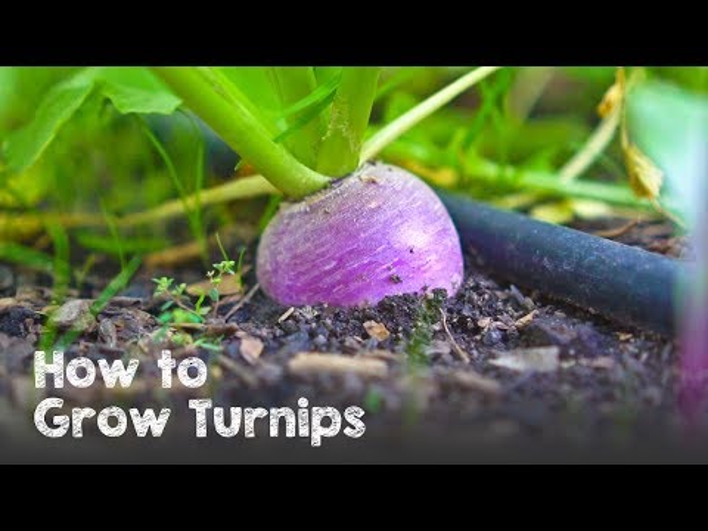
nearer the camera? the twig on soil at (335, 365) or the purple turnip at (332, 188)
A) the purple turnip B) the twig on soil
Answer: B) the twig on soil
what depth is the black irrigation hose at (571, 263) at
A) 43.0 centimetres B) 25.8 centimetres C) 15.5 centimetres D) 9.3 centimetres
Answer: A) 43.0 centimetres
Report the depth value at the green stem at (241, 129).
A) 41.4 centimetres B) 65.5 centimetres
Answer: A) 41.4 centimetres
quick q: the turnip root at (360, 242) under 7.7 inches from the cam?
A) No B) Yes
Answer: A) No
